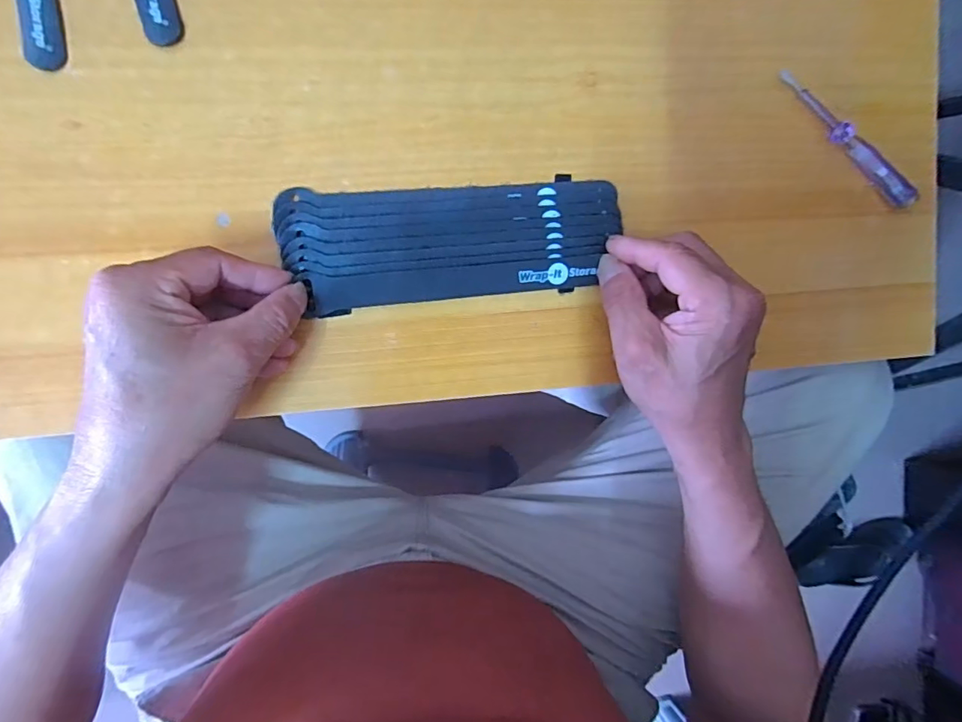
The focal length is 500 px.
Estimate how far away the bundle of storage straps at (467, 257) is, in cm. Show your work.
Edge pixels: (275, 242), (622, 233)
Actual span across the view ≈ 20.6 cm
Apparent span = √((622 − 275)² + (242 − 233)²) = 347 px
Distance from the camera = focal length × actual span ÷ apparent span = 500 × 20.6 ÷ 347 = 29.7 cm
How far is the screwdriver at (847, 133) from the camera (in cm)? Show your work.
Edge pixels: (779, 73), (911, 205)
Actual span across the view ≈ 12.1 cm
Apparent span = √((911 − 779)² + (205 − 73)²) = 187 px
Distance from the camera = focal length × actual span ÷ apparent span = 500 × 12.1 ÷ 187 = 32.4 cm
